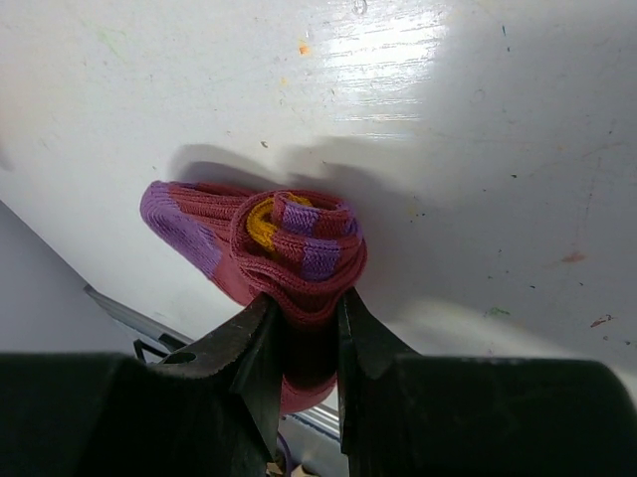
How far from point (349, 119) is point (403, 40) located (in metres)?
0.029

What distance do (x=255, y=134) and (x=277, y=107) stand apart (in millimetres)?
19

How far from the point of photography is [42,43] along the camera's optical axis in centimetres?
17.0

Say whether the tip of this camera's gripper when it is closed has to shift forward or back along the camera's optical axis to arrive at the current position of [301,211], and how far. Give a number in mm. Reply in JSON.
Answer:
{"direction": "back", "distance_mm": 29}

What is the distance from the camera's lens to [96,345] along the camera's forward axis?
25.80 inches

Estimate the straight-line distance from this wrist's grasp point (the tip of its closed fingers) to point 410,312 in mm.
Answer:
49

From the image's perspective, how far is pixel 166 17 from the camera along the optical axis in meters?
0.121

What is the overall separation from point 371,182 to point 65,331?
0.664m

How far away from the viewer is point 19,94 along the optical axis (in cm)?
22.3

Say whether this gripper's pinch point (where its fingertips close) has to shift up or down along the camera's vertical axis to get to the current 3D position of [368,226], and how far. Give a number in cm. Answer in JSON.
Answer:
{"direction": "up", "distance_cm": 2.2}

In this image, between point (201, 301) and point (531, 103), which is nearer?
point (531, 103)

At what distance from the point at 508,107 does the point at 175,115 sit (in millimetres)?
125

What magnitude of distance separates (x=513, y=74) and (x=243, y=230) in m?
0.087

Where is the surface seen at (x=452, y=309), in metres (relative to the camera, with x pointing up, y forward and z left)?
(-0.029, 0.153, -0.049)

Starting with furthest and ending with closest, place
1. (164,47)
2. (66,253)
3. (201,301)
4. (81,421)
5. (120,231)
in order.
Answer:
(66,253)
(201,301)
(120,231)
(164,47)
(81,421)

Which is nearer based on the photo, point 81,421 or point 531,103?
point 81,421

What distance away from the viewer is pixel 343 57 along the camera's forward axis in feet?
0.327

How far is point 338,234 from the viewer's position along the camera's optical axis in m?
0.123

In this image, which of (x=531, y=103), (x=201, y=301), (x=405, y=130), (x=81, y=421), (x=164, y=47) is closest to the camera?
(x=81, y=421)

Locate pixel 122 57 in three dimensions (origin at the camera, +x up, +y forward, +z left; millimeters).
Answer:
(68, 147, 77)

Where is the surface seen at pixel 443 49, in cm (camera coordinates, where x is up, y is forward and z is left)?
(4.1, 8.6, -2.6)

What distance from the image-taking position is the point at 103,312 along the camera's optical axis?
2.146 feet

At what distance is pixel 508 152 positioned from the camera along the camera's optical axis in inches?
3.75

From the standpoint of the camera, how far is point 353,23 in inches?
3.63

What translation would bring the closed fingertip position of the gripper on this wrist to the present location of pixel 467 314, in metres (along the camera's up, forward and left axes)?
(-0.012, 0.001, -0.060)

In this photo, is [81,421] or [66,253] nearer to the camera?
[81,421]

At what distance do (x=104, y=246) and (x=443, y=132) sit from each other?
1.207 feet
